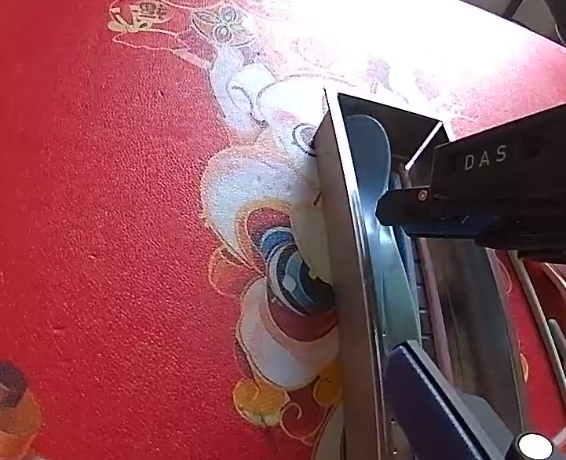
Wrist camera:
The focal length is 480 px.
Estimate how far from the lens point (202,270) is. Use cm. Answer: around 23.5 cm
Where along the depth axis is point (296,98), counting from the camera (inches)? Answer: around 13.2 in
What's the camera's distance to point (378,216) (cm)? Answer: around 25.1 cm
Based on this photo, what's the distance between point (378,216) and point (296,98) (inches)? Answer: around 5.0 in
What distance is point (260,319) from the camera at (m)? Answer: around 0.233 m
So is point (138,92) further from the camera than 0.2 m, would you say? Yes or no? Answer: yes
